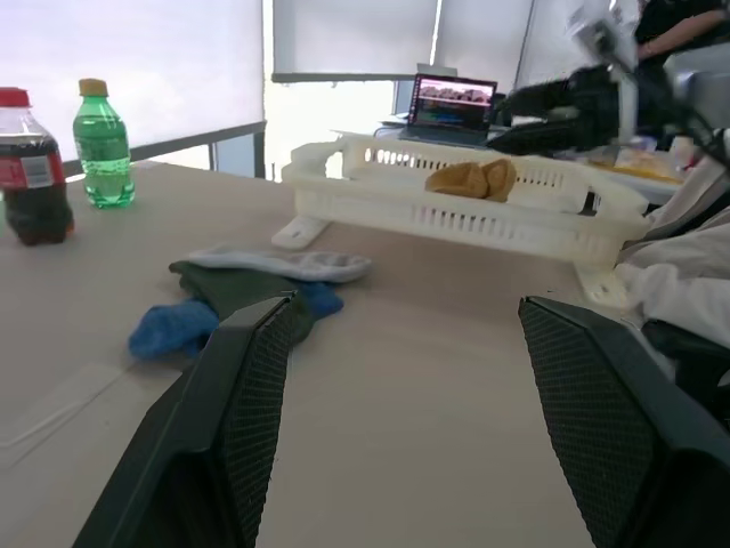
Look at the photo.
As seen in the photo, which lies farther from the camera: point (x=572, y=219) or point (x=655, y=389)? Format: JSON Answer: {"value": "point (x=572, y=219)"}
So which is further, point (x=228, y=85) or point (x=430, y=225)? Format: JSON Answer: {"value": "point (x=228, y=85)"}
Estimate the distance between the camera and point (x=355, y=249). Use mm. Format: JSON Answer: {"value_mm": 526}
I want to know how far point (x=197, y=74) is from the camera. Use mm. Format: JSON Answer: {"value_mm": 1111}
Depth reading at point (x=516, y=151)? Use mm. Format: JSON Answer: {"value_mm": 449}
What is the true 3D distance from point (x=430, y=225) to point (x=228, y=85)? Use mm. Format: JSON Answer: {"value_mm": 1038}
Compute the norm of the vector from point (x=572, y=219) to point (x=516, y=151). Use mm. Format: JSON Answer: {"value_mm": 107}
